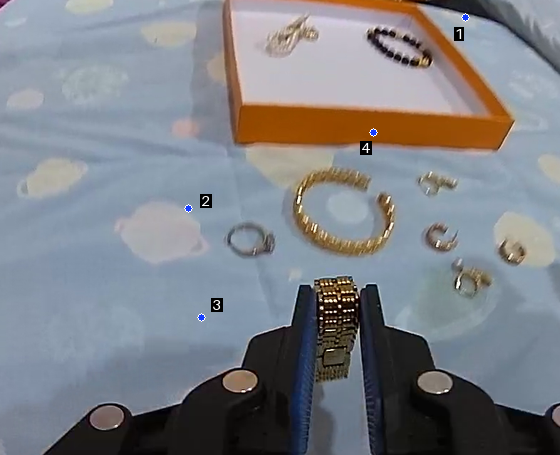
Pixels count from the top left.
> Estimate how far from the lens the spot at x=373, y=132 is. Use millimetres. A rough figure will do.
roughly 278 millimeters
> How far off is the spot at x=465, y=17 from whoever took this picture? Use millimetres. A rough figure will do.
roughly 503 millimeters
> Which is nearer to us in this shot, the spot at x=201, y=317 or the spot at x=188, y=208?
the spot at x=201, y=317
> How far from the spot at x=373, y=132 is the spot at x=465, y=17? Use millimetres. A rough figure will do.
roughly 365 millimeters
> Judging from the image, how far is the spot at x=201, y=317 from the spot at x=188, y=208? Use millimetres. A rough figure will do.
roughly 66 millimeters
